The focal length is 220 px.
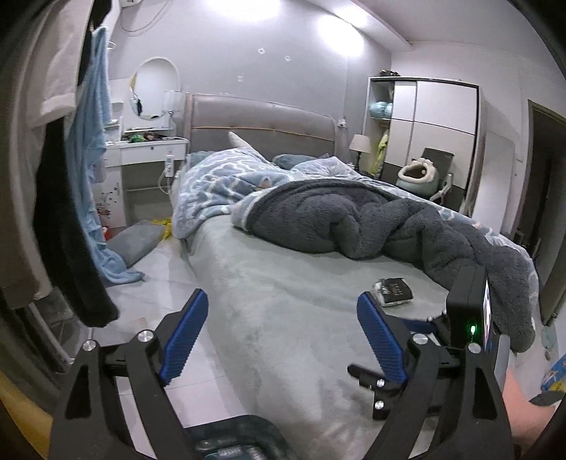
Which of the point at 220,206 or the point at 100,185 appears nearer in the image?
the point at 220,206

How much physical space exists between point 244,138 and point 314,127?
2.525 ft

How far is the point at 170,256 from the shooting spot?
3.897 feet

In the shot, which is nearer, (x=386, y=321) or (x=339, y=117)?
(x=386, y=321)

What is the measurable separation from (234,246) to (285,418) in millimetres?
410

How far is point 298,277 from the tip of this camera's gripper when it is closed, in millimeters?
306

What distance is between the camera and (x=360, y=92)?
2.19 m

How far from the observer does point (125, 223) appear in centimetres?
127.2

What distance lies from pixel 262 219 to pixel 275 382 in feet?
1.24

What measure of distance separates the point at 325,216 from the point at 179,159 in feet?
4.11

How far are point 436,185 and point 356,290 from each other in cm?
183.0

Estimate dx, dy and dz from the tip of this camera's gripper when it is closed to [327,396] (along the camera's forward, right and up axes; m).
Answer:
(0.084, 0.059, -0.170)

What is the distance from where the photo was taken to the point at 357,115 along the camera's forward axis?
2310 mm

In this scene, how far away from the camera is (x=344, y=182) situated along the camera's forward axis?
2.088 ft

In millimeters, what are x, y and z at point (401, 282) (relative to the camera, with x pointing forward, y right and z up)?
(379, 240, -97)

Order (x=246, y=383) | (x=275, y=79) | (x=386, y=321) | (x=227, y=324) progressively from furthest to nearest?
(x=275, y=79), (x=227, y=324), (x=246, y=383), (x=386, y=321)

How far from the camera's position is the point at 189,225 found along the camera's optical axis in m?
0.76

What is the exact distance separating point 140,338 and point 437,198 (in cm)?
216.0

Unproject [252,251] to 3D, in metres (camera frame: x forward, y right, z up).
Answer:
(0.519, -0.068, -0.042)

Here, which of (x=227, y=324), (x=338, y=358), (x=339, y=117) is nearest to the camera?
(x=338, y=358)

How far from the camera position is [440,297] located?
0.39 m

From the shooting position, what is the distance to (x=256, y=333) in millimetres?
334

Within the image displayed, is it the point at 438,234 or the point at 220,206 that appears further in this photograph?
the point at 220,206

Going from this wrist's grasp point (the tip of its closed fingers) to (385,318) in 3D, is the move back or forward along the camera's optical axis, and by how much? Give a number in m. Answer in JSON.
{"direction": "back", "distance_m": 0.036}

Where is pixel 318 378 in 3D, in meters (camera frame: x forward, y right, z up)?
(0.238, 0.049, -0.190)

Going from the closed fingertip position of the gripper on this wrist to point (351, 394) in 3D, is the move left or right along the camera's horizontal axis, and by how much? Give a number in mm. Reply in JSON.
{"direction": "right", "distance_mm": 88}

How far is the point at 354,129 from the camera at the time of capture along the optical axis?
2.36 metres
